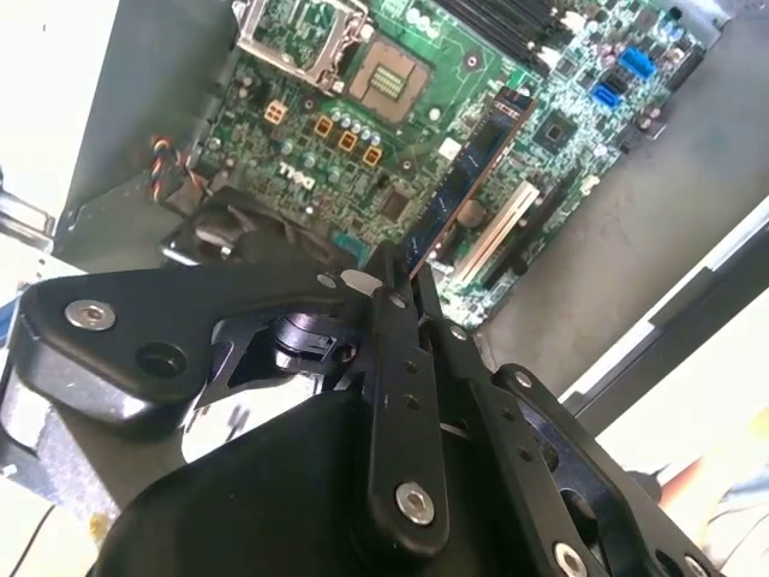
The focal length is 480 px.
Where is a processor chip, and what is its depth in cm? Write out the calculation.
Pixel: (391, 78)
Opposite edges: (371, 110), (406, 52)
Apparent size = √((406 - 371)² + (110 - 52)²) = 68 px
Actual size ≈ 4.0 cm
Distance from the camera = focal length × actual size / apparent size = 480 × 4.0 / 68 = 28.2 cm
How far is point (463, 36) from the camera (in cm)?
28.7
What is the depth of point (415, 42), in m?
0.29
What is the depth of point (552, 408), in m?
0.11
